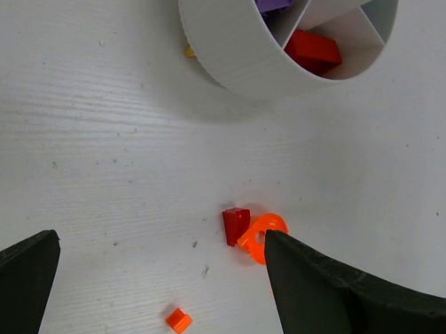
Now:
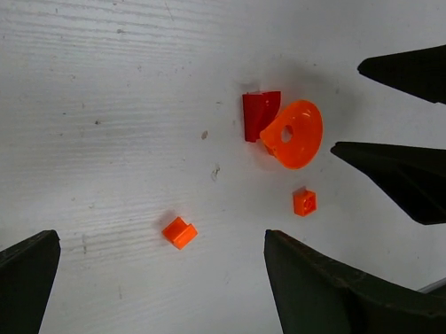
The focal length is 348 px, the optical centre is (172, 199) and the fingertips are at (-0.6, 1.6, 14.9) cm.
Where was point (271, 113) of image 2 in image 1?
[244, 225]
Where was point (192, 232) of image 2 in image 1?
[189, 319]
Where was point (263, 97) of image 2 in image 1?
[237, 214]
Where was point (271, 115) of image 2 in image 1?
[244, 226]
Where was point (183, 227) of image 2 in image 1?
[182, 316]
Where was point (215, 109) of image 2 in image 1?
[202, 224]
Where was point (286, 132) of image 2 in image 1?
[260, 236]
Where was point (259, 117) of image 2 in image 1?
[235, 228]
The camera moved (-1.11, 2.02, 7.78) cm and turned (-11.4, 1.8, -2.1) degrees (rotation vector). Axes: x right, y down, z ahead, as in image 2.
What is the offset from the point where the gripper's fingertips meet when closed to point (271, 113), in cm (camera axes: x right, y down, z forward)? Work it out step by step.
In image 1: (244, 225)
Lens distortion: small
With the camera's turn undone = (244, 225) rotated by (11.4, -1.8, 2.1) degrees = (233, 158)
Disparity in y = 158 - 113 = 45 px
Pixels from centre = 158 - 199 = -41 px
Depth = (focal length × move down - pixels from centre × move ahead) / disparity = (348 × 2.02 - (-41) × 7.78) / 45 = (702.96 - (-318.98)) / 45 = 1021.94 / 45 = 22.7 cm
Right of the camera = (x - centre x) × depth / focal length = (271 - 172) × 22.7 / 348 = 6.5 cm
Down from the camera = (y - centre y) × depth / focal length = (113 - 199) × 22.7 / 348 = -5.6 cm
Offset = (right, down, depth) - fingertips = (6.5, -5.6, 22.7) - (-0.6, 1.6, 14.9) = (7.1, -7.2, 7.8) cm
Would the fingertips close on that exact spot? no
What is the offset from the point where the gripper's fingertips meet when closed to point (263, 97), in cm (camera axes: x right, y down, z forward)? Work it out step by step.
In image 1: (237, 214)
Lens distortion: small
With the camera's turn undone = (237, 214) rotated by (11.4, -1.8, 2.1) degrees = (227, 147)
Disparity in y = 147 - 97 = 50 px
Pixels from centre = 147 - 199 = -52 px
Depth = (focal length × move down - pixels from centre × move ahead) / disparity = (348 × 2.02 - (-52) × 7.78) / 50 = (702.96 - (-404.56)) / 50 = 1107.52 / 50 = 22.2 cm
Right of the camera = (x - centre x) × depth / focal length = (263 - 172) × 22.2 / 348 = 5.8 cm
Down from the camera = (y - centre y) × depth / focal length = (97 - 199) × 22.2 / 348 = -6.5 cm
Offset = (right, down, depth) - fingertips = (5.8, -6.5, 22.2) - (-0.6, 1.6, 14.9) = (6.4, -8.1, 7.3) cm
Would the fingertips close on that exact spot? no
